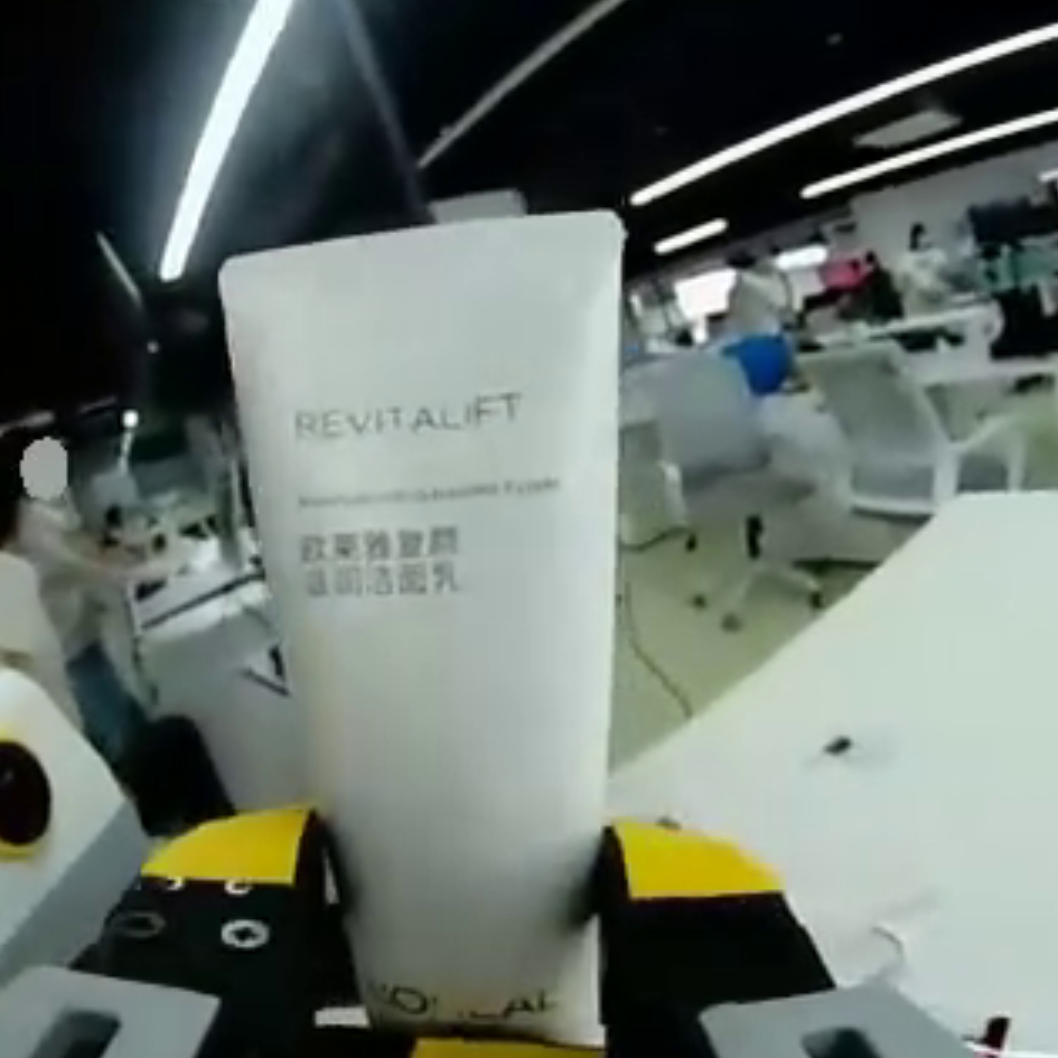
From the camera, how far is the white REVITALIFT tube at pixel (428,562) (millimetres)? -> It's 86mm away.
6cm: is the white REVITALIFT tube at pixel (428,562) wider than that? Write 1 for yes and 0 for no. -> 0
